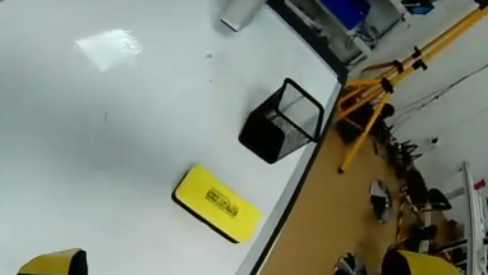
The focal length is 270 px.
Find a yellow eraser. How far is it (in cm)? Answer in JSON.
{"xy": [199, 193], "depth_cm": 31.7}
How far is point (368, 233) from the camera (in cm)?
173.7
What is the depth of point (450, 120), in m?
2.10
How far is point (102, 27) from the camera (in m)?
0.36
